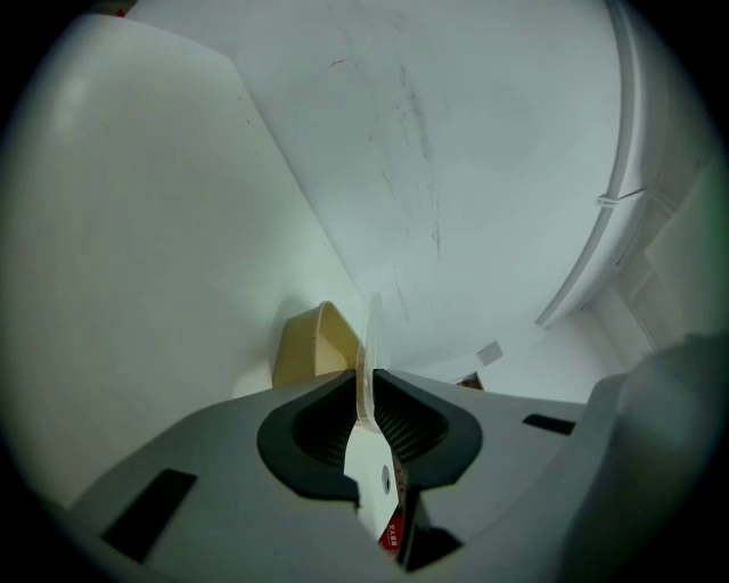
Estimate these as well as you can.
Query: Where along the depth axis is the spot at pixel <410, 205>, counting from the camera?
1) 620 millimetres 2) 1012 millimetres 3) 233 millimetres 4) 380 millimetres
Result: 4) 380 millimetres
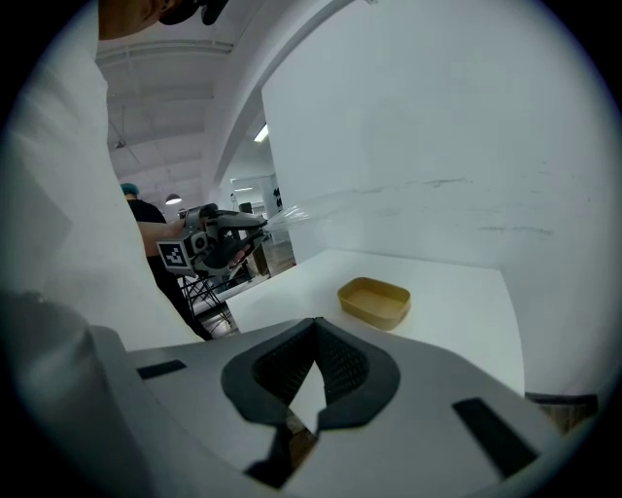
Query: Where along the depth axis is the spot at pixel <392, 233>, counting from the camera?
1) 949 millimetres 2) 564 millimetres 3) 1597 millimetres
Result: 2) 564 millimetres
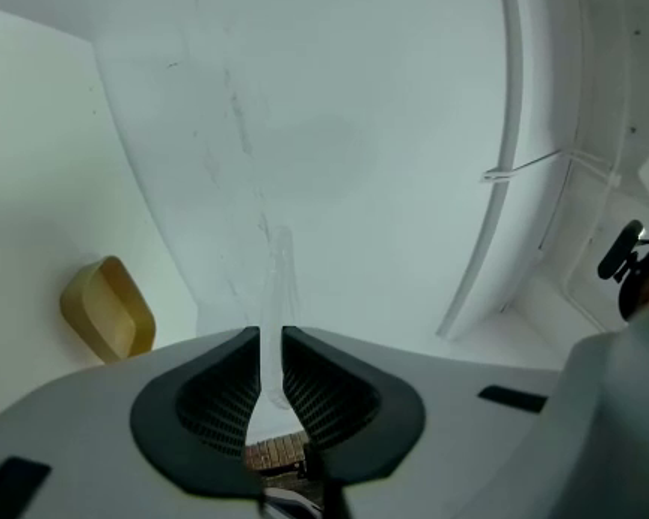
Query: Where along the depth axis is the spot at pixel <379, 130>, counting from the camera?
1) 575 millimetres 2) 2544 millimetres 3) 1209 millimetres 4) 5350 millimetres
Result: 1) 575 millimetres
